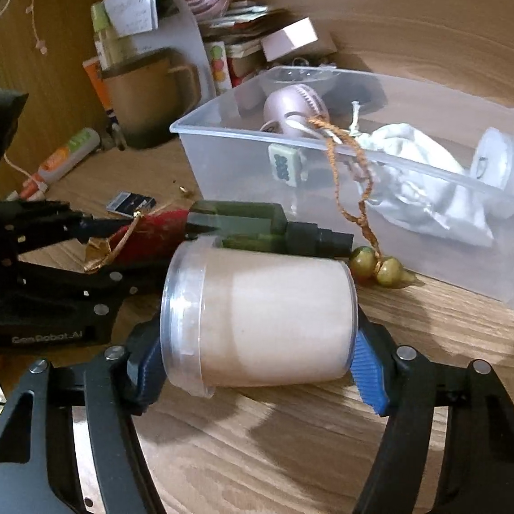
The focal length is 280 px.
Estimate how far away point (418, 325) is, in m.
0.13
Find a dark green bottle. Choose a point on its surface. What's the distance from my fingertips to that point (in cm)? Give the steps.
Where the fingertips would meet: pixel (260, 305), depth ≈ 12.9 cm
Dark green bottle: pixel (244, 225), depth ≈ 13.9 cm
Ahead = object depth - fingertip depth = 13.9 - 12.9 = 1.0 cm
Right of the fingertips ≈ -0.8 cm
Down from the fingertips ≈ -3.8 cm
Distance = √(ahead² + right² + down²) = √(1.0² + (-0.8)² + (-3.8)²) = 4.0 cm
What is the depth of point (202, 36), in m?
0.26
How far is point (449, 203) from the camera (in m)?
0.10
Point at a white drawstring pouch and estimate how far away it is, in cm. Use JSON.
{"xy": [423, 203], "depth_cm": 11.4}
